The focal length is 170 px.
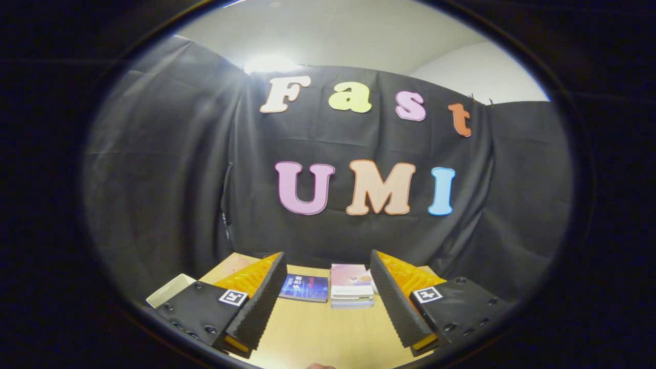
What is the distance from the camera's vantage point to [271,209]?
35.03 inches

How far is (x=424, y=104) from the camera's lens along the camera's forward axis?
32.23 inches

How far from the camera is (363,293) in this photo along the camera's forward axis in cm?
49.0

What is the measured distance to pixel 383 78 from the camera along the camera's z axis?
0.824 metres

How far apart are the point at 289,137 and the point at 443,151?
909 millimetres

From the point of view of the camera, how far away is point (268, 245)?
2.963 feet

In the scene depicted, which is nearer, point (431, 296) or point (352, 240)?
point (431, 296)

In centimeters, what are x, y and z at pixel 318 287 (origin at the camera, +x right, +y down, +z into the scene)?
(-5.5, 45.2, 58.3)

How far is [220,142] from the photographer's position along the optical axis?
0.801 metres

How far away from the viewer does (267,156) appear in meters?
0.875

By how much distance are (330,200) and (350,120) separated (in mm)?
509

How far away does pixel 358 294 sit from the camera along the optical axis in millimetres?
489

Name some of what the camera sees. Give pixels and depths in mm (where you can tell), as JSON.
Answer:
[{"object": "light wooden table", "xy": [318, 333]}, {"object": "black booth wall", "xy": [154, 169]}, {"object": "pale ceiling", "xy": [333, 36]}, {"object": "blue book", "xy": [304, 287], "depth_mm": 570}, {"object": "white wall", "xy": [487, 77]}, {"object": "bright lamp glare", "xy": [269, 64]}]

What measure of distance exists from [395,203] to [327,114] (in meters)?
0.673

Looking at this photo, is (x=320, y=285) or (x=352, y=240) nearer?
(x=320, y=285)

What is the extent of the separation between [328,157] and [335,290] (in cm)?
70.8

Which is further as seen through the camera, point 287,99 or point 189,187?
point 287,99

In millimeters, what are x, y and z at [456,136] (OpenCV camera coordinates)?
(819, -412, 817)
